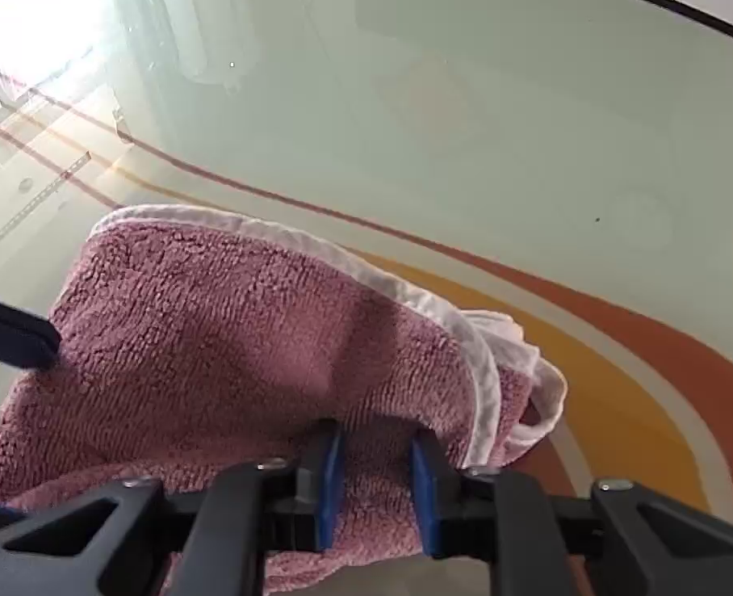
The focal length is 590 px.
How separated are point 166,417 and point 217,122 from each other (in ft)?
0.847

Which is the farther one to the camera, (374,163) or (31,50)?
(31,50)

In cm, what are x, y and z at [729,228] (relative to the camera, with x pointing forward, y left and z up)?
(27.7, -19.2, 3.8)

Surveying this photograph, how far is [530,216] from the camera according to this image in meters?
0.285

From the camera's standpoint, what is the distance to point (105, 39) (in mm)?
418

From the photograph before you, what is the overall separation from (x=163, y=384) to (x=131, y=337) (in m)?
0.012

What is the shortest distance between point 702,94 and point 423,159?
20.8 centimetres

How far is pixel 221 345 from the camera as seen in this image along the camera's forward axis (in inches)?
4.87

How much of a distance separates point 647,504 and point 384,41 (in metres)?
0.365

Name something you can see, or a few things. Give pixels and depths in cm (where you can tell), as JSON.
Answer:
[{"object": "nubby pink terry towel", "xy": [242, 352], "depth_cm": 12.5}, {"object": "glossy glass table", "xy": [452, 69]}]

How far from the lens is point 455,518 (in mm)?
92

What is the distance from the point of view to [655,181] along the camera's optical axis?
297mm

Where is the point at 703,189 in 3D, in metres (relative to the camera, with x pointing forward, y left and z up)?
(0.293, -0.187, 0.061)

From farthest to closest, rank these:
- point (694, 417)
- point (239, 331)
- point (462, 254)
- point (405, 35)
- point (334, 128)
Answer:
1. point (405, 35)
2. point (334, 128)
3. point (462, 254)
4. point (694, 417)
5. point (239, 331)

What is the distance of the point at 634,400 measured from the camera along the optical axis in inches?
8.95

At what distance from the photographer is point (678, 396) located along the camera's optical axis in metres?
0.226

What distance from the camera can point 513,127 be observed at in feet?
1.063

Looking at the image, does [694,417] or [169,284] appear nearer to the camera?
[169,284]
